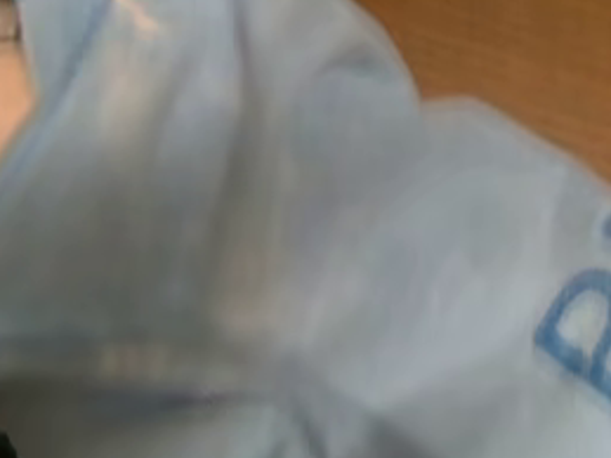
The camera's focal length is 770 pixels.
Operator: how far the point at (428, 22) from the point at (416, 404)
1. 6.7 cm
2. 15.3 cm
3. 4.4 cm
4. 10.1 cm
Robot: 4
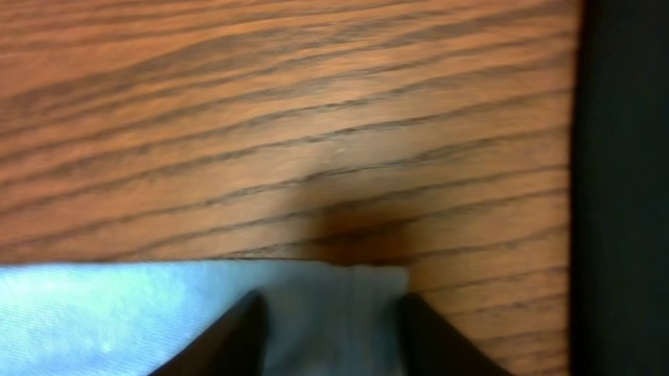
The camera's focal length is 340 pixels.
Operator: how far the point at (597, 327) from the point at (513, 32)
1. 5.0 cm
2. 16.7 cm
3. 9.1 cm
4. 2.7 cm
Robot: 3
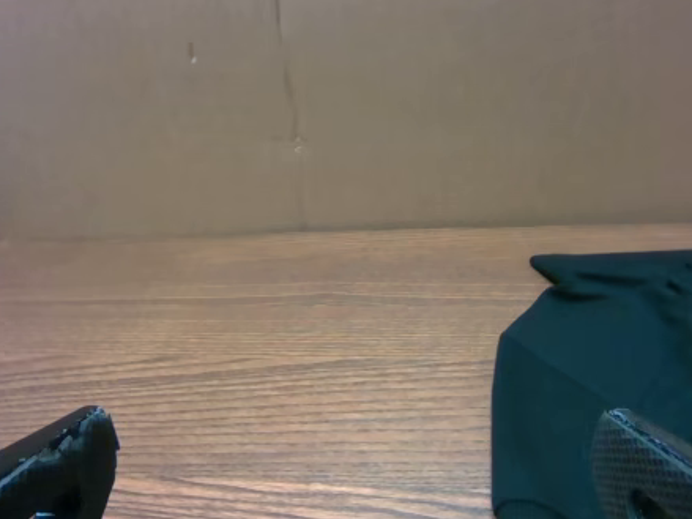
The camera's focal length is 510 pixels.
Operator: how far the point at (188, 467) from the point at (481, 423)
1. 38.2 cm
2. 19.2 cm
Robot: 2
